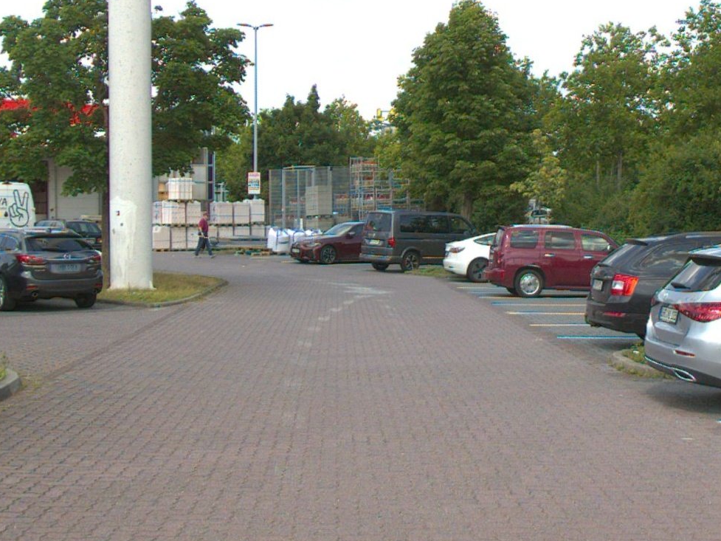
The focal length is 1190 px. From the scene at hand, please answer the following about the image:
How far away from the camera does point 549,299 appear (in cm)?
2560

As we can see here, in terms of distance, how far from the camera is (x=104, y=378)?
1222cm

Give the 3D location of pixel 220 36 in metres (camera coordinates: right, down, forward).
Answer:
(-3.34, -5.33, 28.49)

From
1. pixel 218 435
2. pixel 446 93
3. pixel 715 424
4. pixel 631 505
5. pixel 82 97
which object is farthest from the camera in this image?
pixel 446 93

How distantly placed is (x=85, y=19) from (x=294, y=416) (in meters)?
20.4

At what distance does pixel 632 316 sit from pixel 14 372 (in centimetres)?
745

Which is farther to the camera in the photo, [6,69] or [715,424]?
[6,69]

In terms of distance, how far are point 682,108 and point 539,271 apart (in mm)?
31683

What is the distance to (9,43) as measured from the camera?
27.2 metres

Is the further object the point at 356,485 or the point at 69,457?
the point at 69,457

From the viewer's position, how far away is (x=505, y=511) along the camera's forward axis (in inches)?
256

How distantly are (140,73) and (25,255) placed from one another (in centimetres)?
567

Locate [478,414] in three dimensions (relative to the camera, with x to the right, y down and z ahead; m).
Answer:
(0.98, 1.14, 9.93)

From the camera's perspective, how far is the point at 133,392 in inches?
445

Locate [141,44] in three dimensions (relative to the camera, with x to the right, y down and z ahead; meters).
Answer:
(-4.76, -4.67, 25.95)

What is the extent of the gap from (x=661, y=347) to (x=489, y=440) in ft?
7.86

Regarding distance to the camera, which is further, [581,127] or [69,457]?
[581,127]

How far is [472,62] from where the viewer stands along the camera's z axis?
151ft

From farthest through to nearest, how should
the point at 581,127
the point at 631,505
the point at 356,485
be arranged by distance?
the point at 581,127, the point at 356,485, the point at 631,505

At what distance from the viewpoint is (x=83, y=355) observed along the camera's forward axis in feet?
47.6

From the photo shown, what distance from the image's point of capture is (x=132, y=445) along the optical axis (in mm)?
8566

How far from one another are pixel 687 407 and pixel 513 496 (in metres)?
4.13

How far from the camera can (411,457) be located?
26.8 ft
